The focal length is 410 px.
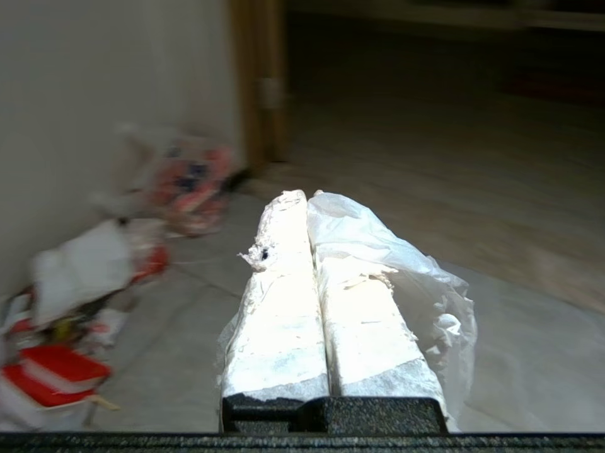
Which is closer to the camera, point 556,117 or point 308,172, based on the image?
point 308,172

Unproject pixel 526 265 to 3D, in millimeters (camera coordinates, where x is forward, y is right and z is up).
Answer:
(1069, 564, -98)

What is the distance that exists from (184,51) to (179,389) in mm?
866

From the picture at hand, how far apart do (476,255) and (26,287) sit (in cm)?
115.2

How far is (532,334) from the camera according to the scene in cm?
91.0

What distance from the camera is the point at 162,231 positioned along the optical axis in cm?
107.4

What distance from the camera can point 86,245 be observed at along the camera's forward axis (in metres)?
0.93

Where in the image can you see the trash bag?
[423,296]

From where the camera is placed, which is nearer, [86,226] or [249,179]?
[86,226]

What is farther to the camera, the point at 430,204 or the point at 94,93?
the point at 430,204

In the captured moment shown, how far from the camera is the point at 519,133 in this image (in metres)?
1.61

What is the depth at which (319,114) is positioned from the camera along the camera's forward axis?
5.793ft

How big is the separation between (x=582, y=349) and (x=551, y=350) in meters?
0.06

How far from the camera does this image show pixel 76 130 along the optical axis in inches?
37.68

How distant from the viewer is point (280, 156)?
1.44 metres

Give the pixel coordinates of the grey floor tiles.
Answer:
(548, 378)

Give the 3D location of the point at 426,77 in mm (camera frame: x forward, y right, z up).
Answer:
(2057, 606, 736)

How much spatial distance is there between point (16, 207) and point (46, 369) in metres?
0.38

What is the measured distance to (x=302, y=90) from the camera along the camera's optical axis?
196.6 cm
